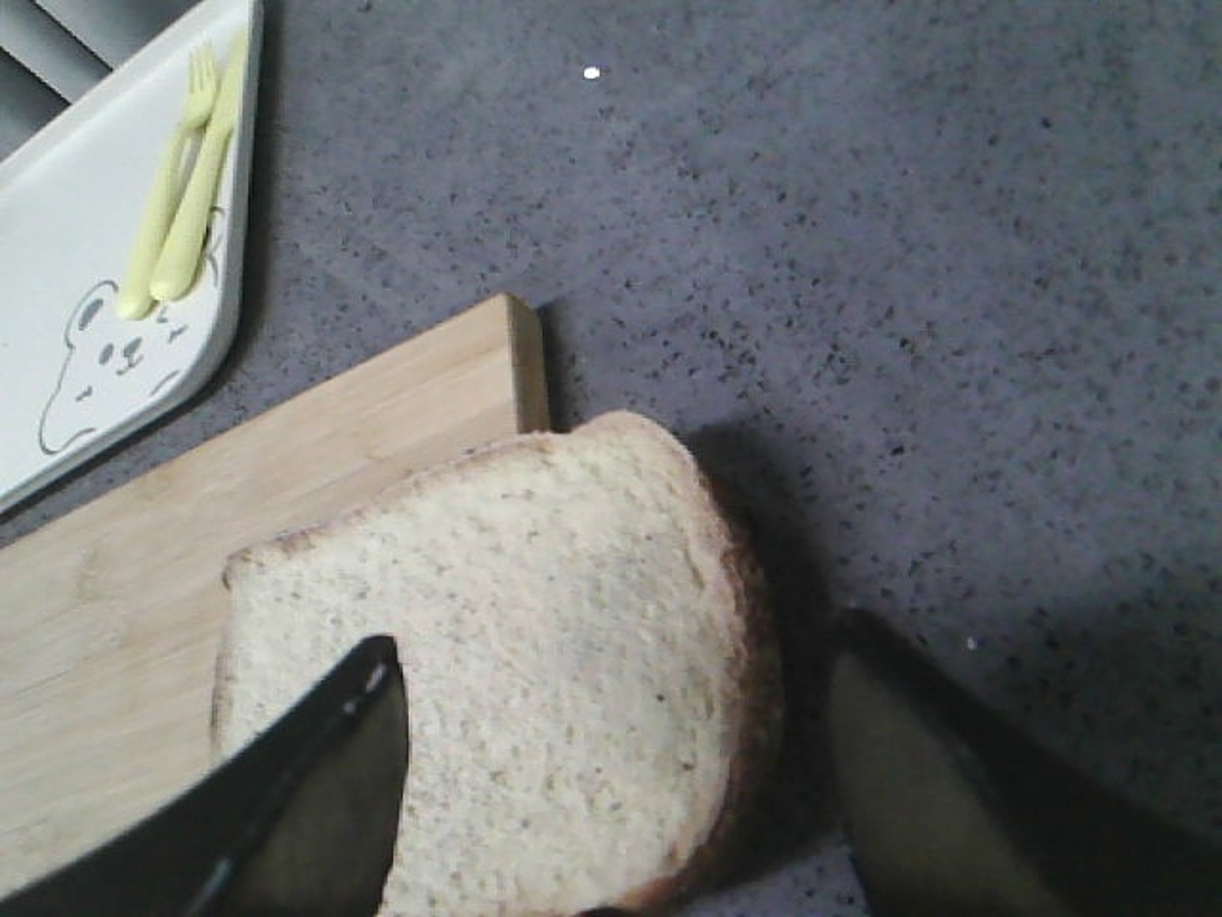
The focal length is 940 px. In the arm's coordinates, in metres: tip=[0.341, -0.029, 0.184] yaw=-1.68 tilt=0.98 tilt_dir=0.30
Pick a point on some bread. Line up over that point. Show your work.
Bread: at (562, 583)
Going straight down, the gripper lands at: (851, 786)
Gap right in the image ≈ -0.043 m
Gap up in the image ≈ 0.038 m
Image right, in the arm's axes = (cos(yaw), sin(yaw)) = (cos(-1.68), sin(-1.68)) = (-0.109, -0.994)
Image up, in the arm's axes = (-sin(yaw), cos(yaw)) = (0.994, -0.109)
Move = gap right × image right + gap up × image up = -0.043 × (-0.109, -0.994) + 0.038 × (0.994, -0.109) = (0.042, 0.039) m
Target = tip + move = (0.341, -0.029) + (0.042, 0.039) = (0.383, 0.010) m
Length of the move = √(0.042² + 0.039²) = 0.057 m
Lined up before the move (within 0.02 m)? 0.057 ≥ 0.02, so no
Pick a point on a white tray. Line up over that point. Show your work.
White tray: at (86, 373)
Going straight down, the gripper lands at: (851, 786)
Gap right in the image ≈ -0.306 m
Gap up in the image ≈ 0.194 m
Image right, in the arm's axes = (cos(yaw), sin(yaw)) = (cos(-1.68), sin(-1.68)) = (-0.109, -0.994)
Image up, in the arm's axes = (-sin(yaw), cos(yaw)) = (0.994, -0.109)
Move = gap right × image right + gap up × image up = -0.306 × (-0.109, -0.994) + 0.194 × (0.994, -0.109) = (0.226, 0.283) m
Target = tip + move = (0.341, -0.029) + (0.226, 0.283) = (0.567, 0.254) m
Length of the move = √(0.226² + 0.283²) = 0.362 m
Lined up before the move (within 0.02 m)? 0.362 ≥ 0.02, so no
